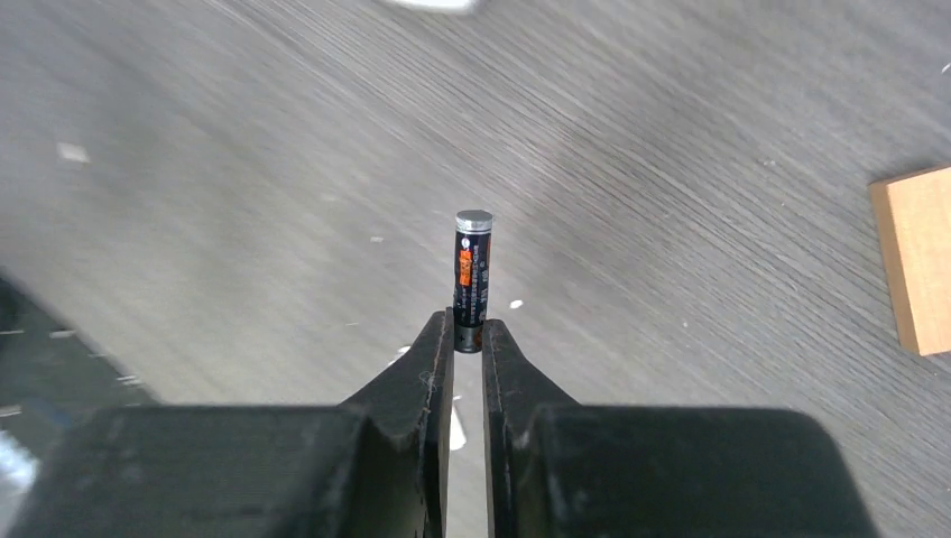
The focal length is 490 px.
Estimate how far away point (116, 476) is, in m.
0.03
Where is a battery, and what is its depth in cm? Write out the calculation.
Pixel: (473, 219)
Edges: (466, 352), (475, 209)
Apparent size = √((475 − 466)² + (352 − 209)²) = 143 px
True size ≈ 3.9 cm
Distance = focal length × true size / apparent size = 490 × 3.9 / 143 = 13.4 cm
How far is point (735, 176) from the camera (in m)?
0.22
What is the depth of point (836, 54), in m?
0.20
